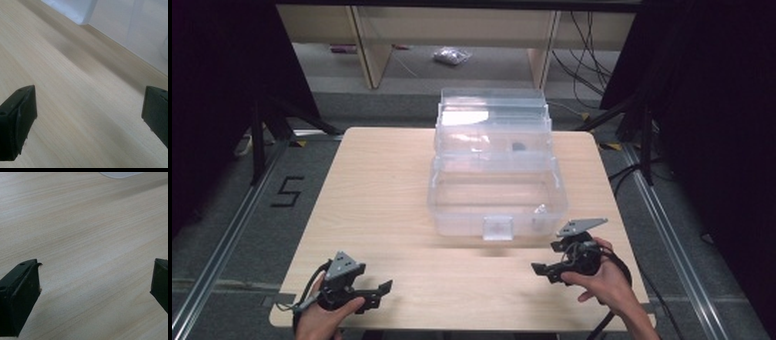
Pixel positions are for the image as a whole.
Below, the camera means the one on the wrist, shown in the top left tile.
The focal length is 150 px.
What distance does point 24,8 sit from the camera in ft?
0.76

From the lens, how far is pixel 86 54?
0.19 metres

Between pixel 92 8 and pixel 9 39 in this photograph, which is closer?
pixel 92 8

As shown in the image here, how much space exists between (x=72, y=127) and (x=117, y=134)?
0.05 metres

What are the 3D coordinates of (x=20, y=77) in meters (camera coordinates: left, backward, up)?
(0.080, -0.187, 0.008)

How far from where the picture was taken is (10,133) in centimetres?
6.4

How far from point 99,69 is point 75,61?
0.103 feet

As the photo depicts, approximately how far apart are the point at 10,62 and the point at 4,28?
64 mm

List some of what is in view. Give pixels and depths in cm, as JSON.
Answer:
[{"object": "box wall", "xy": [122, 21], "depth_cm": 20.5}]

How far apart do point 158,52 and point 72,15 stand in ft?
0.36

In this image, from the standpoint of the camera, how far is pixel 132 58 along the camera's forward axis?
183 mm

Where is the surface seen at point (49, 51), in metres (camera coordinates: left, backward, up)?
(0.046, -0.197, 0.043)

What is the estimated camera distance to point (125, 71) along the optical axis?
0.18m

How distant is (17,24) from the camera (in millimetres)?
221

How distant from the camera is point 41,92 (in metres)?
0.18

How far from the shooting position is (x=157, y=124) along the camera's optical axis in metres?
0.09

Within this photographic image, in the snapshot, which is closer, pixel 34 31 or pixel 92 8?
pixel 92 8

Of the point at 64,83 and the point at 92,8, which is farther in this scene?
the point at 64,83
